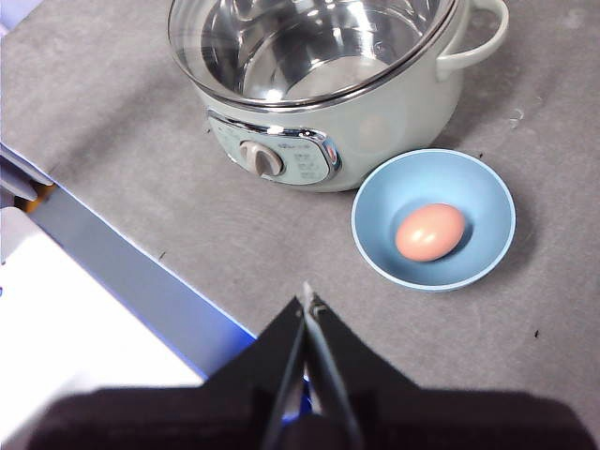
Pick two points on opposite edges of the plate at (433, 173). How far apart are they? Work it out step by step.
Actual span: about 12.2 cm
Edges: (352, 220), (515, 220)
Span in pixels = 515 - 352 = 163 px
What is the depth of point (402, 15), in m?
0.399
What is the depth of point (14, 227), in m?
0.520
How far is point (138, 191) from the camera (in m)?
0.485
